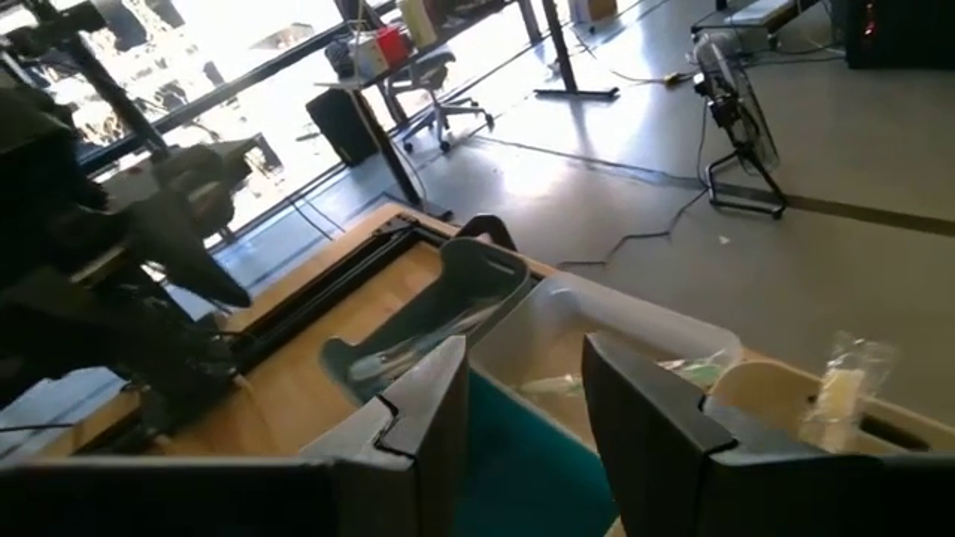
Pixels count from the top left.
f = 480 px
Which way is the pale bin seen at (555, 346), left or right of the gripper jaws?
(A) left
(B) right
=> (B) right
How far off is the pale bin seen at (555, 346) from whoever took this picture?
(A) 46.9 centimeters
(B) 28.2 centimeters
(C) 130.2 centimeters
(D) 78.2 centimeters
=> (A) 46.9 centimeters
